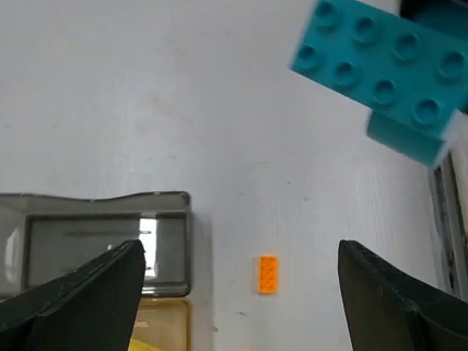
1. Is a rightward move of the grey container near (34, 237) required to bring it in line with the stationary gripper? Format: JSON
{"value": true}
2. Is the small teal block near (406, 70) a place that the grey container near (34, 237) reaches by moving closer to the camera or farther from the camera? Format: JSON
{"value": "closer"}
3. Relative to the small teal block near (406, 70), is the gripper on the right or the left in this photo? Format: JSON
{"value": "left"}
